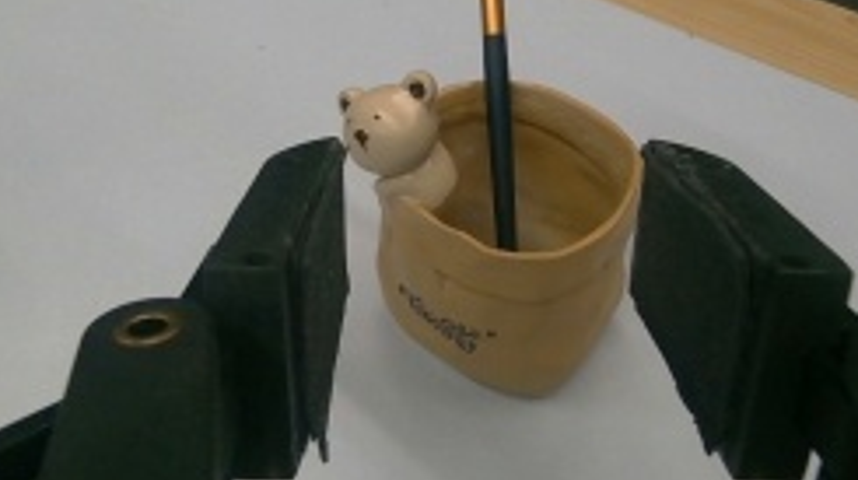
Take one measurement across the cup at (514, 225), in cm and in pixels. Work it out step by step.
Actual size ≈ 9.1 cm
Edge pixels: (447, 358), (578, 102)
Apparent size = sqrt((578 - 447)^2 + (358 - 102)^2) = 288 px
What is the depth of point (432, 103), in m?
0.209
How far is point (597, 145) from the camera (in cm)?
24.0
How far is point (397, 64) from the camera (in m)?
0.386
